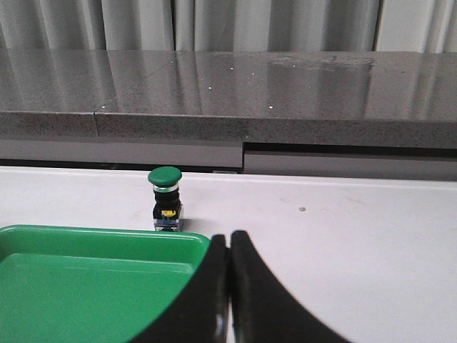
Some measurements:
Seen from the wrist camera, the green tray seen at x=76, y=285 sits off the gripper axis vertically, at 165 millimeters down.
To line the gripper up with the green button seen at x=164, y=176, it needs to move 74 millimeters left.
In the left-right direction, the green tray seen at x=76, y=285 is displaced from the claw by 152 millimeters left.
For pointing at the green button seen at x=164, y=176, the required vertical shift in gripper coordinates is down.
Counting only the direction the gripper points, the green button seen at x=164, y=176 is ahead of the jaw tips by 266 millimeters.
